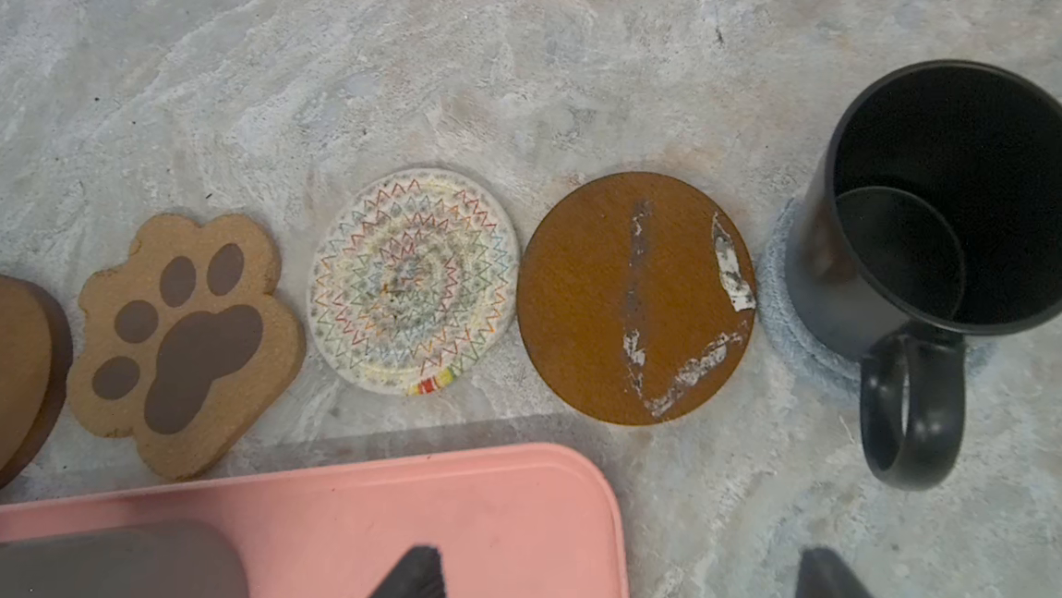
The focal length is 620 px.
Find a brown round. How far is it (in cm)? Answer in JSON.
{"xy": [631, 317], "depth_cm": 27.8}
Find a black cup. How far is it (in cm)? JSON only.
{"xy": [951, 217], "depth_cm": 26.6}
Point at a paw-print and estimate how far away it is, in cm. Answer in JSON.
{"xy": [187, 363], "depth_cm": 30.3}
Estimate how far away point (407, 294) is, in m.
0.300
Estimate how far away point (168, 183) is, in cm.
34.2
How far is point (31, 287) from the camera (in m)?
0.323
